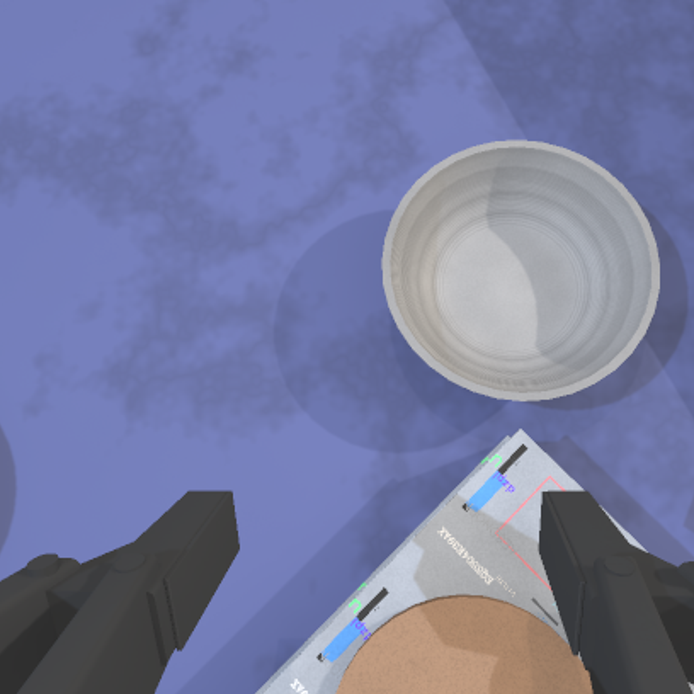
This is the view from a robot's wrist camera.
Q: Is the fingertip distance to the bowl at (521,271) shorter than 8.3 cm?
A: No
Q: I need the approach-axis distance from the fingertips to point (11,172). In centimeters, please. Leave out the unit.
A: 13.9
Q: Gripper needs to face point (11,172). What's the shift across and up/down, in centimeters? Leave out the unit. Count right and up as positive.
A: [-17.7, +8.5]
